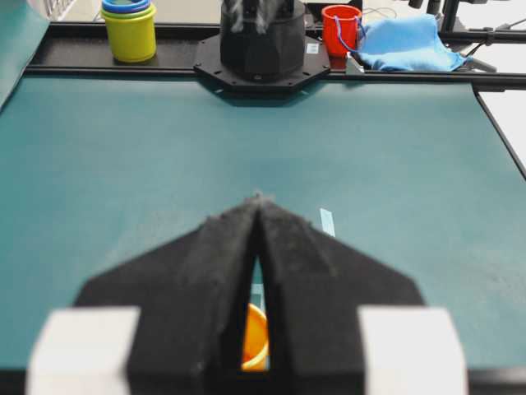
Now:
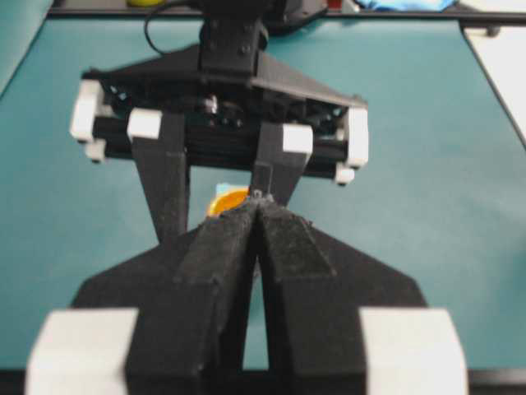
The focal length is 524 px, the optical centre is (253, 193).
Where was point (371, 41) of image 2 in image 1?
[377, 105]
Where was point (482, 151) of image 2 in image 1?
[511, 239]
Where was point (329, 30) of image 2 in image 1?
[331, 93]
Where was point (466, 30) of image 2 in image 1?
[480, 94]
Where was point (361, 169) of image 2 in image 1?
hidden
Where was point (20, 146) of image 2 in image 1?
out of view
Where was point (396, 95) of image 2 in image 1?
[408, 168]
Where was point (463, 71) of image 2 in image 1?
[480, 140]
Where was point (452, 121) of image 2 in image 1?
[473, 201]
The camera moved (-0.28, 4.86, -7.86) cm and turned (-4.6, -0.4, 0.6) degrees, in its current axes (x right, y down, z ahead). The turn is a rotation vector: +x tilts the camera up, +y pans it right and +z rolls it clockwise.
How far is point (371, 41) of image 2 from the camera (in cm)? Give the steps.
Same point in image 1: (377, 105)
Lens distortion: small
Without the rotation = (377, 105) rotated by (4.6, 0.4, -0.6) degrees = (382, 60)
Shift in y = 60 − 41 = 19 px
Pixels from centre = 60 − 193 = -133 px
Depth = (focal length × move down − pixels from centre × move ahead) ÷ shift = (524 × 4.86 − (-133) × (-7.86)) ÷ 19 = (2546.64 − 1045.38) ÷ 19 = 1501.26 ÷ 19 = 79.0 cm
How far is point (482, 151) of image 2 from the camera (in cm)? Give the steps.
Same point in image 1: (511, 239)
Lens distortion: small
Without the rotation = (511, 239) rotated by (4.6, 0.4, -0.6) degrees = (515, 194)
Shift in y = 194 − 151 = 43 px
Pixels from centre = 194 − 193 = 1 px
Depth = (focal length × move down − pixels from centre × move ahead) ÷ shift = (524 × 4.86 − 1 × (-7.86)) ÷ 43 = (2546.64 − (-7.86)) ÷ 43 = 2554.5 ÷ 43 = 59.4 cm
